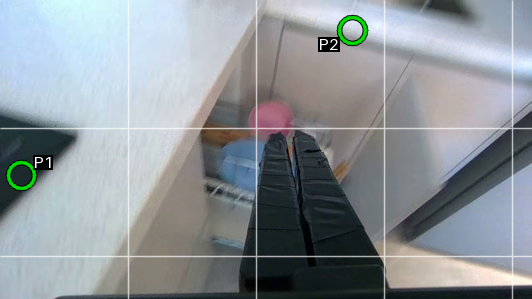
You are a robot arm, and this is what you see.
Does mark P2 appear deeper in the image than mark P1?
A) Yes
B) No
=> A) Yes
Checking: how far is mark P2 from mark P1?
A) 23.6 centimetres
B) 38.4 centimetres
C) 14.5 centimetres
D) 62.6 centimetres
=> D) 62.6 centimetres
